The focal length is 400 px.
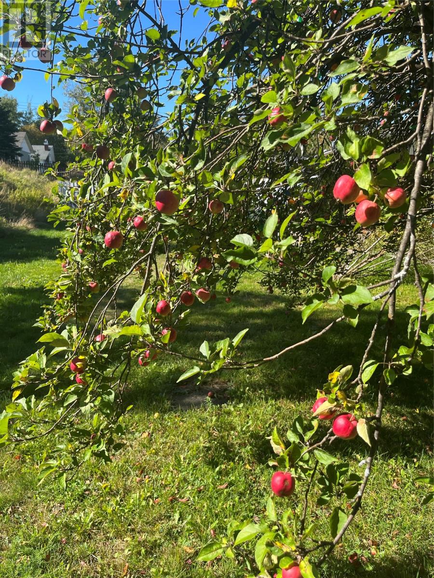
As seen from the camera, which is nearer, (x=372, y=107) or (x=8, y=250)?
(x=372, y=107)

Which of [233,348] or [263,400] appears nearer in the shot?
[233,348]

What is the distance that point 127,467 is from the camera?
267cm

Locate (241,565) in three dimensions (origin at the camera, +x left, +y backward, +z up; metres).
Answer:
(-0.12, -1.98, -1.38)

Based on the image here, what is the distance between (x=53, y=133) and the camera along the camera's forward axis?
2.44 m

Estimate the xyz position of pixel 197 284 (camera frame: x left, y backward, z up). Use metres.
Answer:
(0.08, -1.60, 0.02)

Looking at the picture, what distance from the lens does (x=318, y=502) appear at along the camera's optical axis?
1149 millimetres

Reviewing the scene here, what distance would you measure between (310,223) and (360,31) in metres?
1.24

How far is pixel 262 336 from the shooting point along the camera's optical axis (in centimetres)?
460

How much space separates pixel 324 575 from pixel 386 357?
1.45 metres

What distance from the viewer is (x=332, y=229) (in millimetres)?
2543

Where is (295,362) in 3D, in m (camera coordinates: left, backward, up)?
(-0.79, -3.98, -0.74)

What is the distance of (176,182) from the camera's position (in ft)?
4.35

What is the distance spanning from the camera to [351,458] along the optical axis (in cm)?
265

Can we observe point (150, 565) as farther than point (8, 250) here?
No

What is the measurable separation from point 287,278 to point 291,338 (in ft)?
4.12

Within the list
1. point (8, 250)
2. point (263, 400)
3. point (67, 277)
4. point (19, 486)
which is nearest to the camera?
point (67, 277)

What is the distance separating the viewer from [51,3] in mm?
1950

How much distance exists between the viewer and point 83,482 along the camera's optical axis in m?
2.56

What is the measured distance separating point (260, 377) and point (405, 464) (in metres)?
1.43

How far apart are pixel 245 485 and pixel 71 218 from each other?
6.46 ft

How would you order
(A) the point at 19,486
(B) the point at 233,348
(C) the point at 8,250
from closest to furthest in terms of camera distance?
(B) the point at 233,348 < (A) the point at 19,486 < (C) the point at 8,250

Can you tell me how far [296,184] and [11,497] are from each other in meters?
2.56
